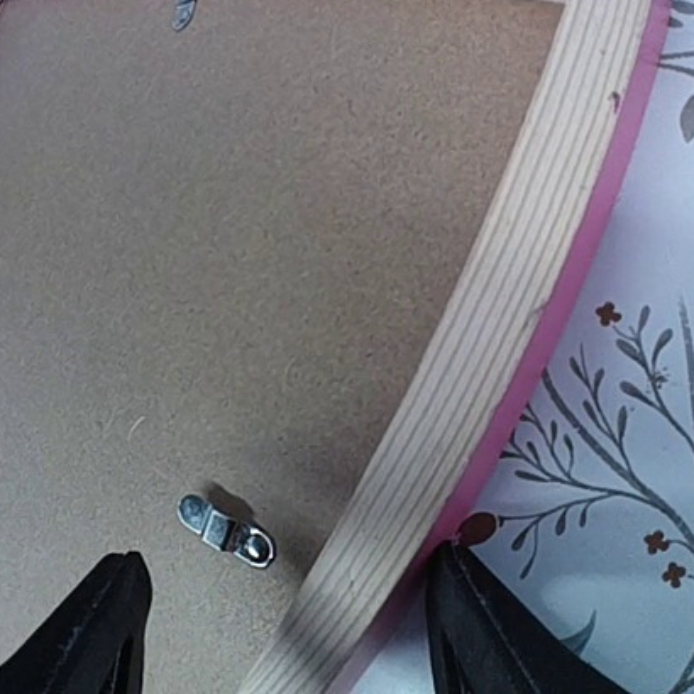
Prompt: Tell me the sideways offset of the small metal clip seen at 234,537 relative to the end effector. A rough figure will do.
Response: Left by 11mm.

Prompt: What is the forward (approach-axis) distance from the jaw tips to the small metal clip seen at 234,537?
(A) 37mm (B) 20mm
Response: B

